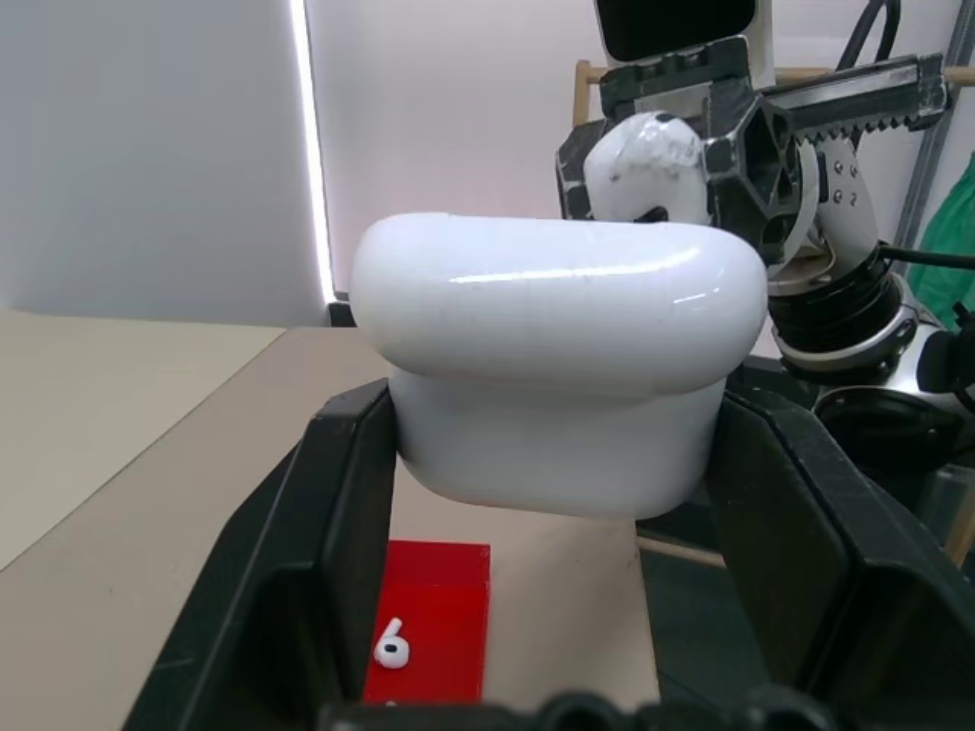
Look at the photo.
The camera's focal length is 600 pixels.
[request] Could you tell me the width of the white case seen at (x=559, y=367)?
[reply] 1.7 inches
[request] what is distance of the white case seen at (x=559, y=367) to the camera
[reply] 2.9 inches
